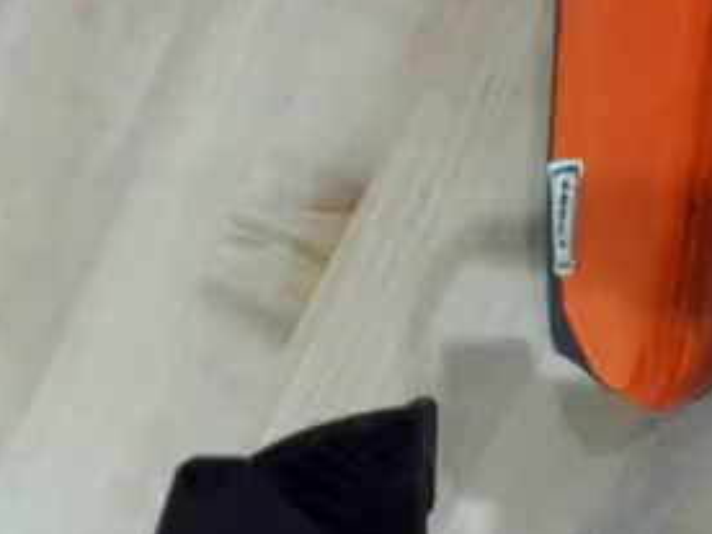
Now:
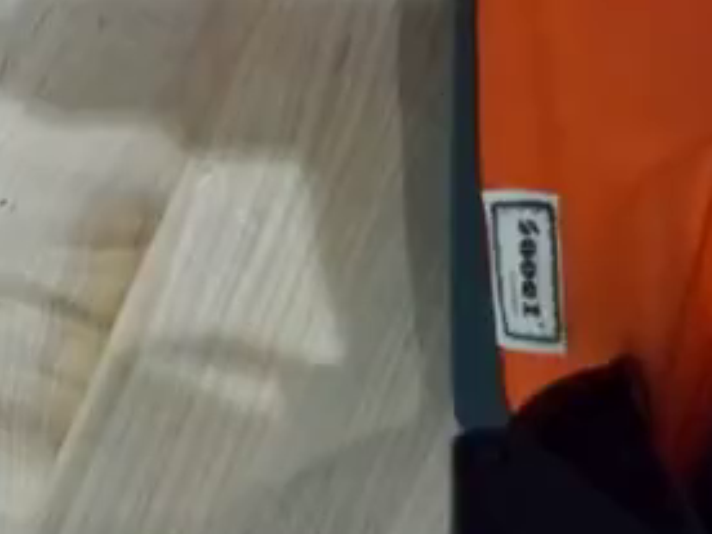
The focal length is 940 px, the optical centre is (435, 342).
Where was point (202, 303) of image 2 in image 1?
[383, 253]
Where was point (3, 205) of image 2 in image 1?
[277, 184]
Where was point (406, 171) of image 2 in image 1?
[526, 166]
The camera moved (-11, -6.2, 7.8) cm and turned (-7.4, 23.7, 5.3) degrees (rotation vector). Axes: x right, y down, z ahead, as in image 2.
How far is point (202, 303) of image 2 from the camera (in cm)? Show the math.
In image 1: (383, 253)
Lens distortion: small
With the camera's turn undone = (383, 253) rotated by (7.4, -23.7, -5.3) degrees = (-63, 134)
Parallax in x = -63 - 202 = -265 px
Pixels from centre = -63 - 435 = -498 px
Depth = (focal length * move right - pixels from centre * move ahead) / parallax = (940 * (-11) - (-498) * 7.8) / (-265) = (-10340 - (-3884.4)) / (-265) = -6455.6 / (-265) = 24.4 cm
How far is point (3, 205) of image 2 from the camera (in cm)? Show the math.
In image 1: (277, 184)
Lens distortion: small
With the camera's turn undone = (277, 184) rotated by (7.4, -23.7, -5.3) degrees = (-221, 51)
Parallax in x = -221 - 3 = -224 px
Pixels from centre = -221 - 435 = -656 px
Depth = (focal length * move right - pixels from centre * move ahead) / parallax = (940 * (-11) - (-656) * 7.8) / (-224) = (-10340 - (-5116.8)) / (-224) = -5223.2 / (-224) = 23.3 cm
